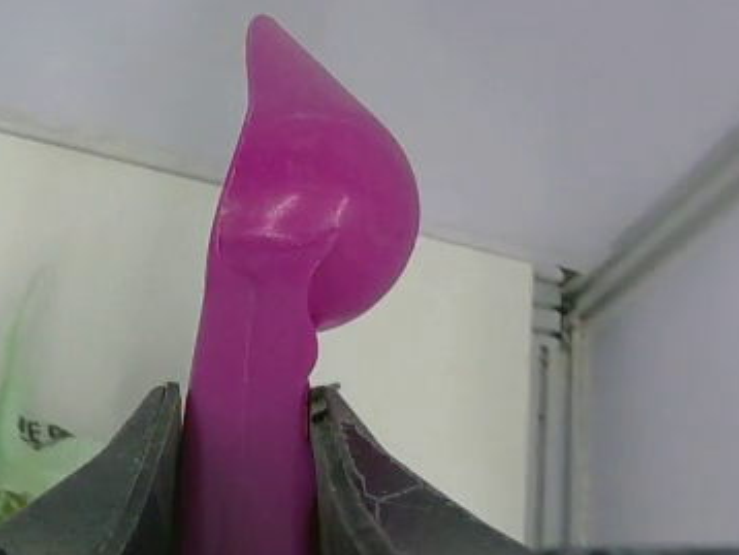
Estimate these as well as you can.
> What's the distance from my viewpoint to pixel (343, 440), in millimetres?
The depth is 113 millimetres.
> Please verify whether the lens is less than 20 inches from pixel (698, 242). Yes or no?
no
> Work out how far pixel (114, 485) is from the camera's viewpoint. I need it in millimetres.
Depth: 92 millimetres.
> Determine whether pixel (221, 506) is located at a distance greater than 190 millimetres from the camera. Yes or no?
no
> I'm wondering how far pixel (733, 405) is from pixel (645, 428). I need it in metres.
Estimated: 0.107 metres.
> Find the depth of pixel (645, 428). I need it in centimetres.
It's about 69.7 centimetres away.
